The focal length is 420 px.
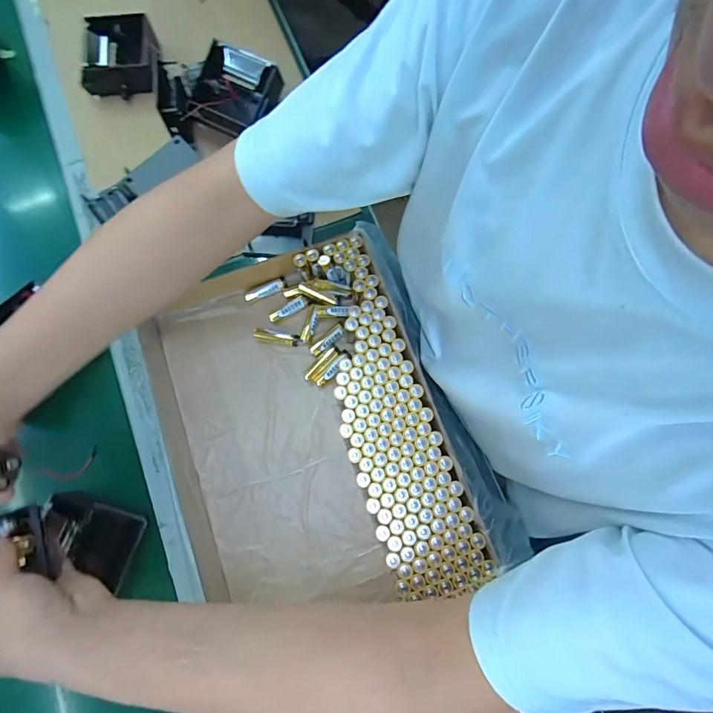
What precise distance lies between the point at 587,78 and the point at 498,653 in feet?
0.989

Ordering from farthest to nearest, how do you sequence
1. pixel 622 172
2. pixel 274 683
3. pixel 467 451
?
pixel 467 451 > pixel 274 683 > pixel 622 172

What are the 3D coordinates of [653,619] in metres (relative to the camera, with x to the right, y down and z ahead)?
(0.138, 0.122, 0.197)

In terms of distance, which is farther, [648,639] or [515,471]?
[515,471]

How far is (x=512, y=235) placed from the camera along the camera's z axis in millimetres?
241

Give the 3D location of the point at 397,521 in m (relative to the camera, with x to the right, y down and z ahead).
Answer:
(0.038, 0.150, 0.387)

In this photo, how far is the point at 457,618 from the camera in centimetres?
29.1

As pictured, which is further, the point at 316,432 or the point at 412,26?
the point at 316,432

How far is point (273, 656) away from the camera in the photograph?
0.279 metres

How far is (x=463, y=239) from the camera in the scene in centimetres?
27.9

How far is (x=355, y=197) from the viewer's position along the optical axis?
33.2 cm

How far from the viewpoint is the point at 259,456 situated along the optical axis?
1.460 feet

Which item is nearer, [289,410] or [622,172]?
[622,172]

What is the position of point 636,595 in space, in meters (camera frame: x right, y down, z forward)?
(0.135, 0.115, 0.204)

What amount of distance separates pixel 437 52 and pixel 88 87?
1.710ft

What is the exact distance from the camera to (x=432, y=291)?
38.8cm

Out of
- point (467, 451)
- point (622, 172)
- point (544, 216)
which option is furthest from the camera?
point (467, 451)

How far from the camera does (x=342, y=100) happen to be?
271 mm

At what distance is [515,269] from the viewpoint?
0.810 ft

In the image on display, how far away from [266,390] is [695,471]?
37.4cm

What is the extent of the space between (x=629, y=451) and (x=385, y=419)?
0.225 meters

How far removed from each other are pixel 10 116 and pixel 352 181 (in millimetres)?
632

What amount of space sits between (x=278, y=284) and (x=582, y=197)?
1.122ft
